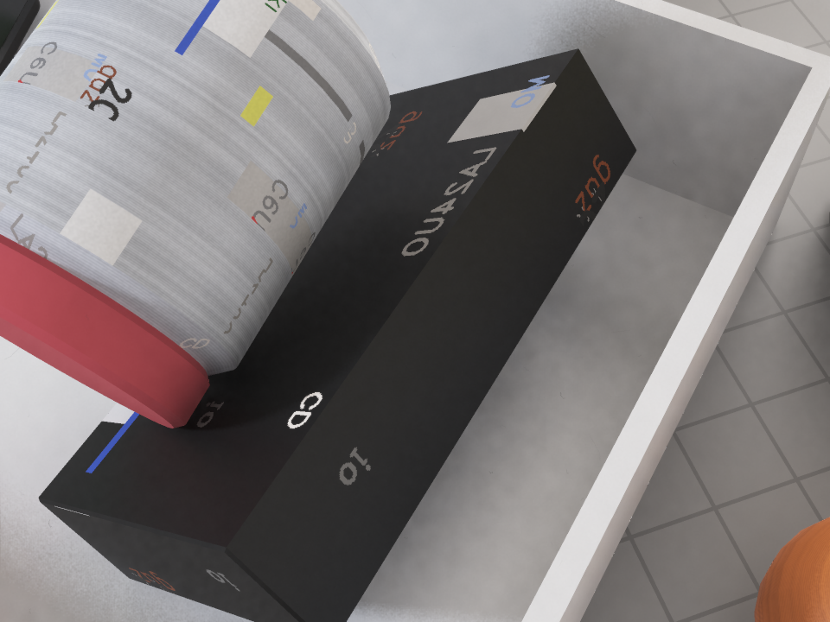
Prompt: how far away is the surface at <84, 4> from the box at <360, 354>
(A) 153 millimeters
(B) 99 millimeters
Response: (B) 99 millimeters

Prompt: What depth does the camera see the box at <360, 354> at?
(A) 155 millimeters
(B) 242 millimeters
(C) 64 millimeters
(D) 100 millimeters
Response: (B) 242 millimeters

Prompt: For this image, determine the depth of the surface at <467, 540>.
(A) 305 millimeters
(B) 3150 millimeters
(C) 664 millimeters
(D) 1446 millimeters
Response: (A) 305 millimeters

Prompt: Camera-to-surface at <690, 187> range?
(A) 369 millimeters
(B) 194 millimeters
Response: (A) 369 millimeters

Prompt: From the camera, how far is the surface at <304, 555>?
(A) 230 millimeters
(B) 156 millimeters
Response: (A) 230 millimeters

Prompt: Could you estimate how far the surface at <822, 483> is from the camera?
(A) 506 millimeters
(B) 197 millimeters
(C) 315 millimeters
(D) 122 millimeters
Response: (C) 315 millimeters

